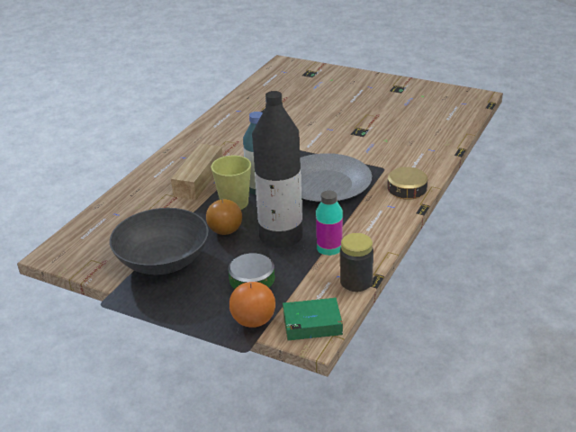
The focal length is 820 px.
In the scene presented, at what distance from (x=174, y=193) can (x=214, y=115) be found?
0.384 m

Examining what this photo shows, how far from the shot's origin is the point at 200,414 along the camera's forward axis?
2183 millimetres

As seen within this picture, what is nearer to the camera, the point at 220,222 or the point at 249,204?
the point at 220,222

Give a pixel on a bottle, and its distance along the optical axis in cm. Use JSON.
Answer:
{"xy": [328, 224], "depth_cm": 154.2}

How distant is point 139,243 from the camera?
5.306ft

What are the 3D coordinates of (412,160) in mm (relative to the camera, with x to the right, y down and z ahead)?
(285, -127, 1869)

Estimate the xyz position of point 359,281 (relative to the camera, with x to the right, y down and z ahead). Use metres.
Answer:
(0.129, 0.117, 1.468)

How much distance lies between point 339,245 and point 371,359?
83.9cm

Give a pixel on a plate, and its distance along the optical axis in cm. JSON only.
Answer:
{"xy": [333, 175], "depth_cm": 181.9}

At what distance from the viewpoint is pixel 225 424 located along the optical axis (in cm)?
215.1

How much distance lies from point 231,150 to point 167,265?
518mm

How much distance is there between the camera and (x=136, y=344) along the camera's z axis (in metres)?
2.419

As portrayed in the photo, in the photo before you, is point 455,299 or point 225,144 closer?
point 225,144

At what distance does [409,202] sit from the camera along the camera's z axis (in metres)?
1.728

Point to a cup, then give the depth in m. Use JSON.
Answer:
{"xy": [232, 184], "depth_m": 1.677}

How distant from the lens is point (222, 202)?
1.626 metres

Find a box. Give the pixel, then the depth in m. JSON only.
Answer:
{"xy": [312, 319], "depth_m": 1.394}

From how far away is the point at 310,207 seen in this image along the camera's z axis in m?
1.725

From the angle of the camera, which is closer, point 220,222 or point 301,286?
point 301,286

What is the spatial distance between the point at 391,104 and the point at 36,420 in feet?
4.132

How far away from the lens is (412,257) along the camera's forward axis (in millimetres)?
2714
